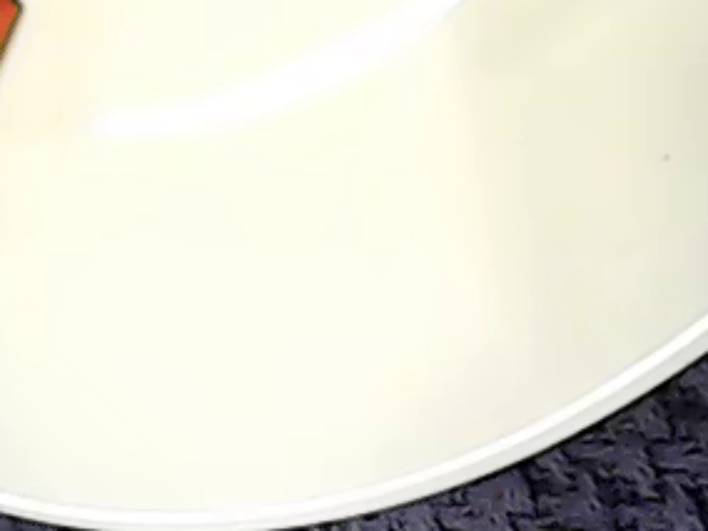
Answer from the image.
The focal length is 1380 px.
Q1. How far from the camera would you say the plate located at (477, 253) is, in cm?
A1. 12.7

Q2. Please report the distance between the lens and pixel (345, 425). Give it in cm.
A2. 13.4

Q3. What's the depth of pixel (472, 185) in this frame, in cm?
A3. 12.9

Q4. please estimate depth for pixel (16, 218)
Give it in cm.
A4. 16.7

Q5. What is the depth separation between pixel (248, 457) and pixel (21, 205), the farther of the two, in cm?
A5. 2.8

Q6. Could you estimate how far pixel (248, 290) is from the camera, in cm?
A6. 14.6

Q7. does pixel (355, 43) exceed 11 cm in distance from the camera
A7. yes

